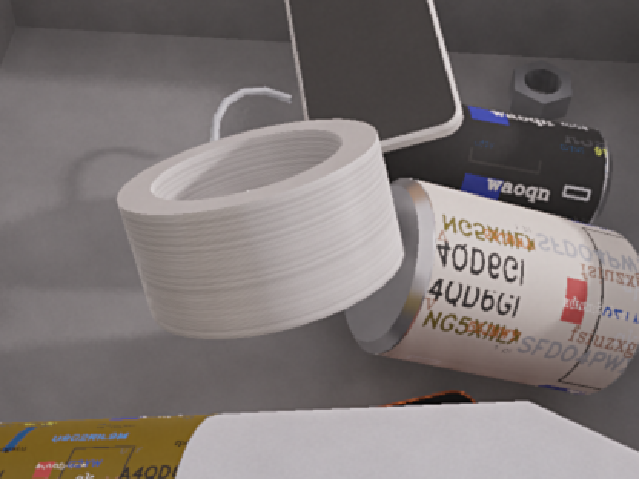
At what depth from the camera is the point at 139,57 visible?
0.59 meters

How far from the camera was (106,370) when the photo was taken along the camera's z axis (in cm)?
46.2

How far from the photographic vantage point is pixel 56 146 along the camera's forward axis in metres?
0.55

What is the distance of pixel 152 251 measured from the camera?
349 mm

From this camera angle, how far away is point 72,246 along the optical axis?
50.4cm

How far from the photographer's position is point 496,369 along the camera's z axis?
413 millimetres

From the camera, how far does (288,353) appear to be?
472mm
